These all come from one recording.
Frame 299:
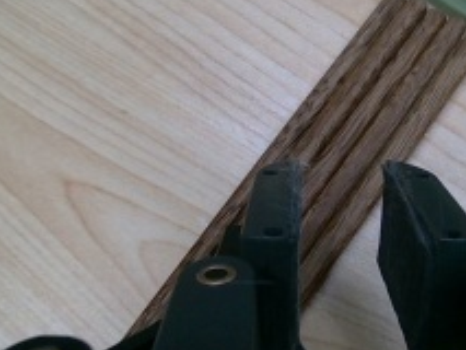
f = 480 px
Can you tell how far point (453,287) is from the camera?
7.0cm

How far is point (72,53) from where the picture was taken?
17.0cm

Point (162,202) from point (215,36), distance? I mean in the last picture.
6.2cm

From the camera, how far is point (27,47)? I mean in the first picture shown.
17.3cm

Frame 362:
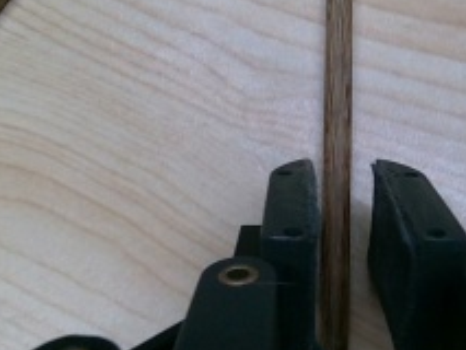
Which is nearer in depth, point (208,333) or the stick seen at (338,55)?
point (208,333)

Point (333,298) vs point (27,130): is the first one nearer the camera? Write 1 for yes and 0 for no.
1

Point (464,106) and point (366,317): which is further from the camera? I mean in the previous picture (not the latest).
point (464,106)

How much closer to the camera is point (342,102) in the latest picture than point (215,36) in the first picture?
4.5cm

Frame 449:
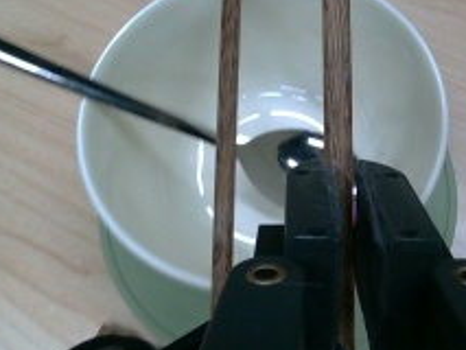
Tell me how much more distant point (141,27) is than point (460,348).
12.3cm

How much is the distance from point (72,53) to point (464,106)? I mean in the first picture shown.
13.0cm

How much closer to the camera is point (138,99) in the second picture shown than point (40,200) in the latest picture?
10.9cm

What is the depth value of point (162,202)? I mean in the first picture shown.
14.1cm

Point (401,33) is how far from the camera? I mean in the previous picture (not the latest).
12.6cm

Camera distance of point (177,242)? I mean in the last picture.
17.9cm

